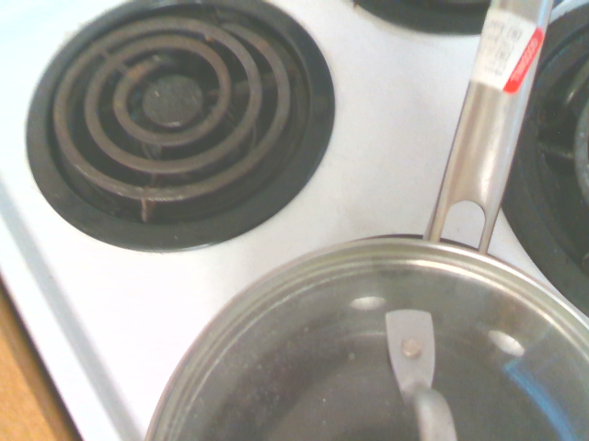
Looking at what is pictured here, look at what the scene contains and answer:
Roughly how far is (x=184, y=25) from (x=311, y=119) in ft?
0.35

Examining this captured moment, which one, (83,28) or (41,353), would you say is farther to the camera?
(83,28)

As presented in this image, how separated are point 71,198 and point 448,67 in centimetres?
24.0

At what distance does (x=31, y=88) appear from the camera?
359mm

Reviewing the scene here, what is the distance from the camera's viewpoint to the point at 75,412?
0.27 meters

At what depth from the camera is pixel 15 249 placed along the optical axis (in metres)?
0.31

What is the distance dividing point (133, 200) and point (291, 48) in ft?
0.45

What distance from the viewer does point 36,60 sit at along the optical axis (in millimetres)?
367

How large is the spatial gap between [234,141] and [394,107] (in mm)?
100

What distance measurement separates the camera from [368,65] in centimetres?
35.2

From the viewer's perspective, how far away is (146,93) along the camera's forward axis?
1.122 ft

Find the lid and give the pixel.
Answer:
[383,351]

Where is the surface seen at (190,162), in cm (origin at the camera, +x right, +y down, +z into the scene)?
(-6.0, -3.1, 31.8)

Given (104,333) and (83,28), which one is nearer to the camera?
(104,333)

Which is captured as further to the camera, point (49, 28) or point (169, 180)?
point (49, 28)

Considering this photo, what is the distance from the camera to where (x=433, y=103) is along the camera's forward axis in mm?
341

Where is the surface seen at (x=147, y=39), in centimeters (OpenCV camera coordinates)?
(-9.4, -11.2, 35.6)

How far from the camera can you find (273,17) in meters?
0.36
